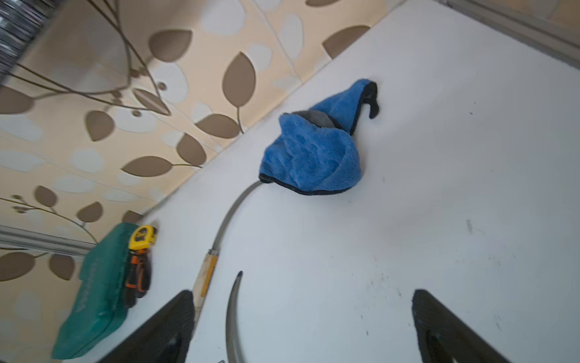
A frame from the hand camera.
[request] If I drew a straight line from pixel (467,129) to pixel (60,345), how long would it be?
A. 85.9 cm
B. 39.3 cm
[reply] A.
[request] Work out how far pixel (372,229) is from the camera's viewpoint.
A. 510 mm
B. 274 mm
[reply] B.
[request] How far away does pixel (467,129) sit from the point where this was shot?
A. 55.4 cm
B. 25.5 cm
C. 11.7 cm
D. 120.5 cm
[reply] B.
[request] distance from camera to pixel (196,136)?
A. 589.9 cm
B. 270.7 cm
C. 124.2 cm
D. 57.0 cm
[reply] D.
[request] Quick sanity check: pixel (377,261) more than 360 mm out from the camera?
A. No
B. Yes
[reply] A.
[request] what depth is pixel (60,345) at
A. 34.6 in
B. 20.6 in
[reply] B.
